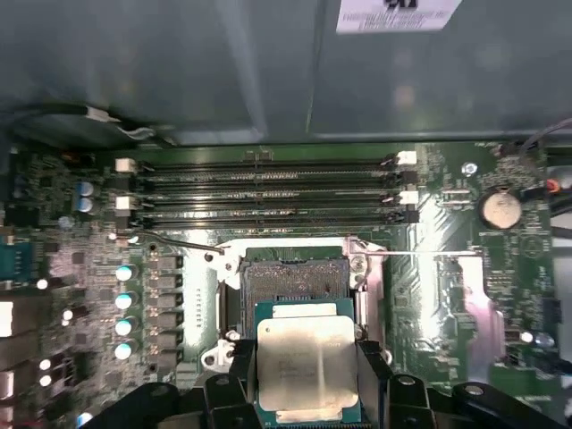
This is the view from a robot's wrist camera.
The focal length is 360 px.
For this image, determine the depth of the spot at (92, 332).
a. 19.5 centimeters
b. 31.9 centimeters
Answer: a. 19.5 centimeters
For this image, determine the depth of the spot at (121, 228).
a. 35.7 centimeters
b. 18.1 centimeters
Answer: b. 18.1 centimeters
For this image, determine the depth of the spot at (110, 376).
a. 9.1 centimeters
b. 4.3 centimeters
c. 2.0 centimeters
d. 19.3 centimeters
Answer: d. 19.3 centimeters
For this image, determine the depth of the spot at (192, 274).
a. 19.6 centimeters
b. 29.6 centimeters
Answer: a. 19.6 centimeters
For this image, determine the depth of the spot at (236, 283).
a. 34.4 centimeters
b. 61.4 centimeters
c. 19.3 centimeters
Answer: c. 19.3 centimeters
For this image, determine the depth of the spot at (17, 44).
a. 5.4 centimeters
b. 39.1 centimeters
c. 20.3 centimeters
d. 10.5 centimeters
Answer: d. 10.5 centimeters
